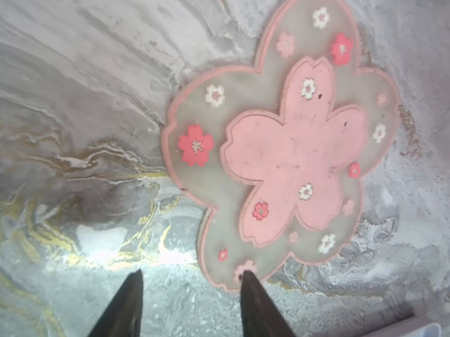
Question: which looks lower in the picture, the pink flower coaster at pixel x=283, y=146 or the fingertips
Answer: the fingertips

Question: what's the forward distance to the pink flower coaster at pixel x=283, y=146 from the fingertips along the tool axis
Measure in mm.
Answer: 59

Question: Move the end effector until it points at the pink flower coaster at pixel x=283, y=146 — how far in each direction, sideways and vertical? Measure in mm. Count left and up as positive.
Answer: (-51, 24)

